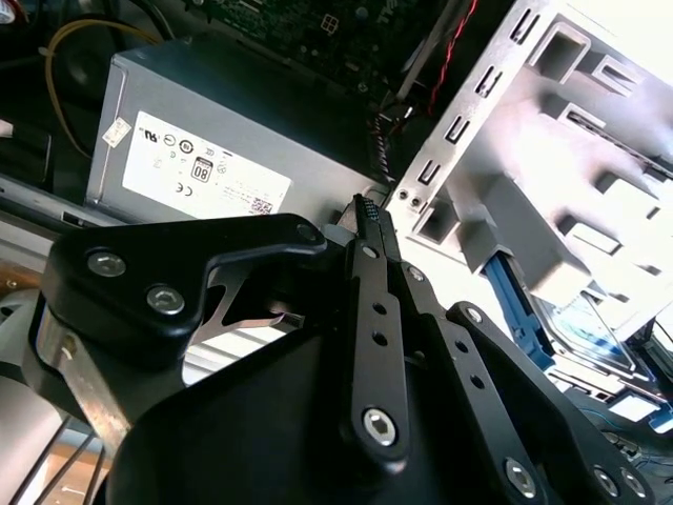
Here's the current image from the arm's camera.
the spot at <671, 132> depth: 13 inches
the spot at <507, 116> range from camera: 13 inches
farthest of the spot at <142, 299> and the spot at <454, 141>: The spot at <454, 141>
